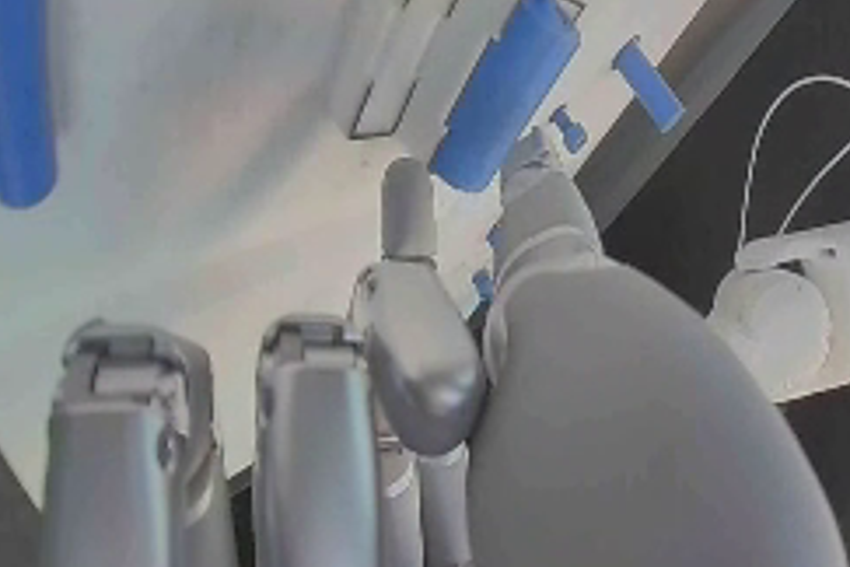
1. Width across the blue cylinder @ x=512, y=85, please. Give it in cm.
Around 2.2 centimeters across.
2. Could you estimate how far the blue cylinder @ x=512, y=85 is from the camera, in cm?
Maybe 14.2 centimeters.
